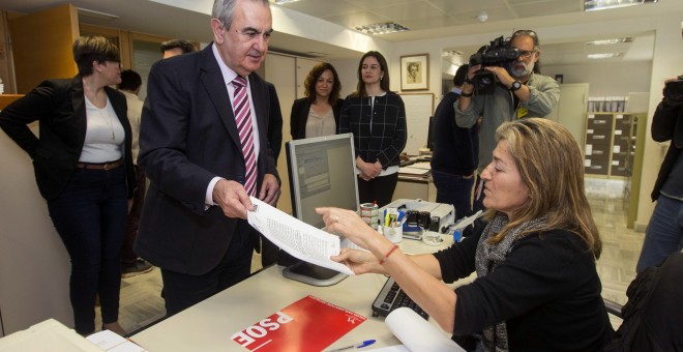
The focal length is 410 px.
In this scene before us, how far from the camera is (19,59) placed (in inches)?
130

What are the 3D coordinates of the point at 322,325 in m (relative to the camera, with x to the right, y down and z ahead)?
(-0.05, 0.41, 1.11)

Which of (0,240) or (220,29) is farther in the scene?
(0,240)

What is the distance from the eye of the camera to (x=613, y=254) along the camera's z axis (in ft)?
13.2

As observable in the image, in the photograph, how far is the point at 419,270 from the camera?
3.09 ft

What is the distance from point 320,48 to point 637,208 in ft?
14.2

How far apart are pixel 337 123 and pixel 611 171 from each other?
27.1ft

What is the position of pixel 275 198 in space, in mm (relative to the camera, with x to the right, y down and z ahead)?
(-235, 79, 1458)

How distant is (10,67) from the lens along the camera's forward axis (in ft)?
10.7

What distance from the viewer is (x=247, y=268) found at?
155 centimetres

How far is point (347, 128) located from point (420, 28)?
308cm

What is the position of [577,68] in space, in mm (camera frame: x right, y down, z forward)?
(5618, -2545, 9695)

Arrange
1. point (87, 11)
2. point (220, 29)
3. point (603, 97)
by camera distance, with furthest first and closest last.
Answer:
point (603, 97) > point (87, 11) > point (220, 29)

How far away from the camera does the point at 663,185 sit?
2.07 metres

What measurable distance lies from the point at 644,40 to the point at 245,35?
7592 mm

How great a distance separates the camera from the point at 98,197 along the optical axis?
2221 mm

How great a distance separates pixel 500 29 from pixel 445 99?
325 cm

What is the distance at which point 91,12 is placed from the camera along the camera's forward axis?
3.33 m

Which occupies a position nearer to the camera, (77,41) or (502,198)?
(502,198)

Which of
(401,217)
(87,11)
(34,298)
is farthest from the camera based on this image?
(87,11)

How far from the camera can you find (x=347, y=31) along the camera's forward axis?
5.30 metres

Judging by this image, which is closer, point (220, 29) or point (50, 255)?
point (220, 29)

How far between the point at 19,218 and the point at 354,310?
214cm
